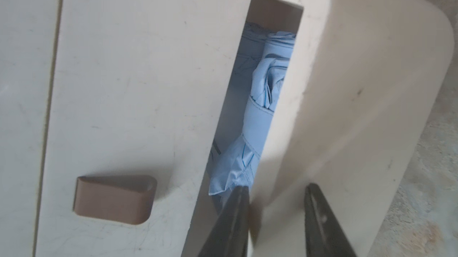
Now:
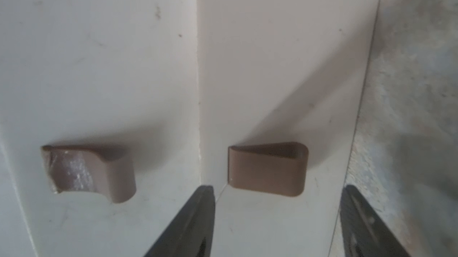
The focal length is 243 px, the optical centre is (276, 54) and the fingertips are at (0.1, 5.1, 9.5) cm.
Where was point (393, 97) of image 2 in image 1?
[425, 159]
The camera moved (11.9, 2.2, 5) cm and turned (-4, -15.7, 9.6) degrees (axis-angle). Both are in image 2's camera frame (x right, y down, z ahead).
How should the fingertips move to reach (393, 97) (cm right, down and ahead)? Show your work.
Match in image 1: (425, 159)
Lens distortion: small
Corrected for the turn = (425, 159) rotated by (4, 15.7, -9.6) degrees = (552, 125)
Disparity in x = 552 - 393 = 159 px
Pixels from centre = 552 - 276 = 276 px
Depth = (focal length × move right - pixels from centre × move ahead) / disparity = (243 × 11.9 - 276 × 5) / 159 = (2891.7 - 1380) / 159 = 1511.7 / 159 = 9.5 cm
Right of the camera = (x - centre x) × depth / focal length = (393 - 276) × 9.5 / 243 = 4.6 cm
Down from the camera = (y - centre y) × depth / focal length = (97 - 54) × 9.5 / 243 = 1.7 cm
From the fingertips = (right, down, depth) - fingertips = (4.6, 1.7, 9.5) - (0.1, 5.1, 9.5) = (4.5, -3.4, 0.0) cm
Between the fingers? no
